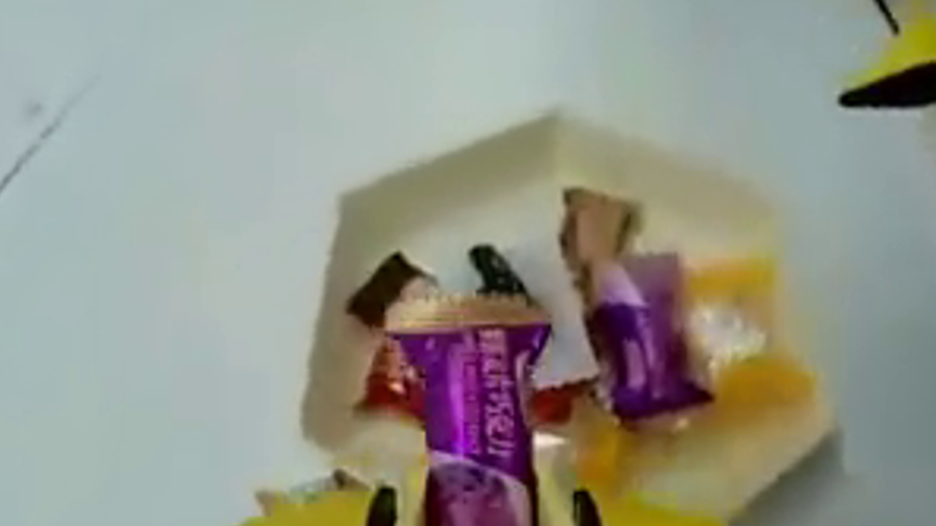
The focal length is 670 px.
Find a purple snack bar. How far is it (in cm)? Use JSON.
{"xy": [631, 322], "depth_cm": 24.3}
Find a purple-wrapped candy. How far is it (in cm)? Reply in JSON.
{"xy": [471, 348], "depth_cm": 14.9}
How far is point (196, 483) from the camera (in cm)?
23.5
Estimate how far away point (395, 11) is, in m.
0.458
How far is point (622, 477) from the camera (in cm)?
22.7
